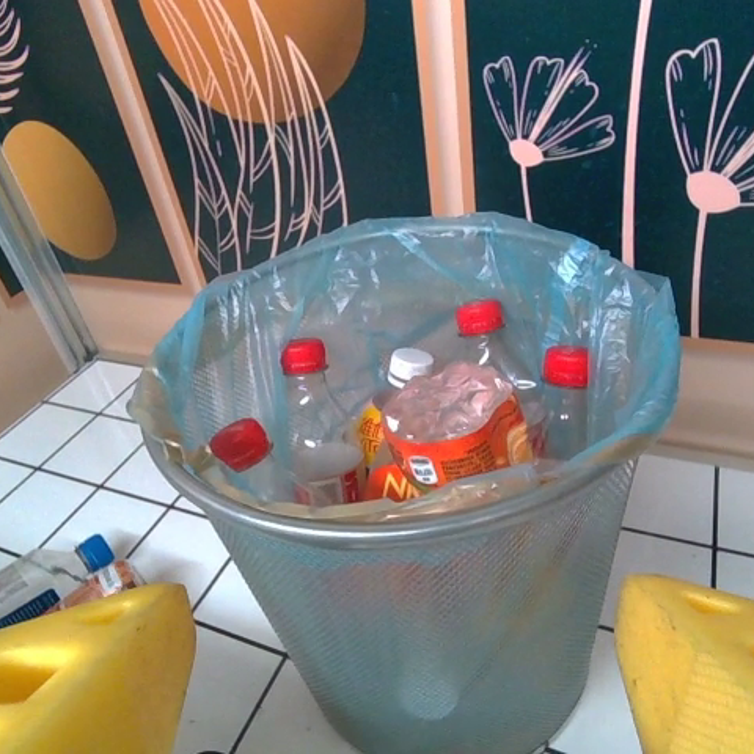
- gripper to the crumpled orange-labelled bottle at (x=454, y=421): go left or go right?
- Should be right.
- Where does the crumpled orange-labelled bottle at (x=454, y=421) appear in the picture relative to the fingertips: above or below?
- In the picture, the crumpled orange-labelled bottle at (x=454, y=421) is above the fingertips.
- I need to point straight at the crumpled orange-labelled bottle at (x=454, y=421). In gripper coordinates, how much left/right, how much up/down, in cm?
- Go 2.6 centimetres right and 6.1 centimetres down.
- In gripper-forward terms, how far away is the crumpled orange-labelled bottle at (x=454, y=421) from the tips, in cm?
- Roughly 16.3 centimetres.
